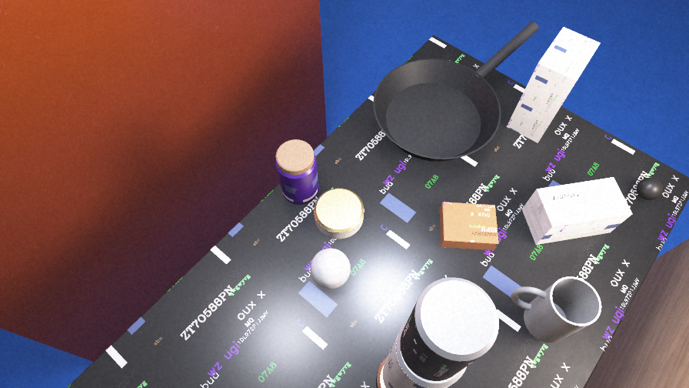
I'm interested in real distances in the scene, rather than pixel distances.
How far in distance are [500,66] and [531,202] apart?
1398mm

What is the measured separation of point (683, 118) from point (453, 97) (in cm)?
147.9

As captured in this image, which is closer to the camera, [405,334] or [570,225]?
[405,334]

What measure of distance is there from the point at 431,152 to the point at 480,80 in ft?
0.59

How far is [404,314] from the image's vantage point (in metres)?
0.75

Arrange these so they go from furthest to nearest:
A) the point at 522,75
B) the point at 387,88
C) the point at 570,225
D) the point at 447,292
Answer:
the point at 522,75
the point at 387,88
the point at 570,225
the point at 447,292

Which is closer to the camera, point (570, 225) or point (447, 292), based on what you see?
point (447, 292)

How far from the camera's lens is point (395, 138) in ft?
2.97

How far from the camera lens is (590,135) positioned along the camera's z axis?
35.96 inches

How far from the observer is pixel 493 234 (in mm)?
781

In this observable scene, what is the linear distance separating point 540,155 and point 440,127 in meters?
0.20

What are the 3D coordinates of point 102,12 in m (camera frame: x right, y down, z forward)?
(-0.403, -0.302, 0.787)

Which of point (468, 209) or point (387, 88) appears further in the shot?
point (387, 88)

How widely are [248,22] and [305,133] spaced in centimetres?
58.4

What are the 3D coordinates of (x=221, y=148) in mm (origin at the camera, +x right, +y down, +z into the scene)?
(-336, -122, 1284)

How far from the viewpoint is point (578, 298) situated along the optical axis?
2.274 feet

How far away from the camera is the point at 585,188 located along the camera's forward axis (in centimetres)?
77.1

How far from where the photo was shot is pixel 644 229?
81.8 cm

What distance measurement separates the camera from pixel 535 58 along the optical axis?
2046 millimetres

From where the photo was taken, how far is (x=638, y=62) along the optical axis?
6.676 feet

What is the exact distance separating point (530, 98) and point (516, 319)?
38.1 cm

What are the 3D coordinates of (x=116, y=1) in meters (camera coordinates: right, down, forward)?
(-0.384, -0.324, 0.795)

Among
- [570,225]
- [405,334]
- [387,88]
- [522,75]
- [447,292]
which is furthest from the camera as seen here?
[522,75]
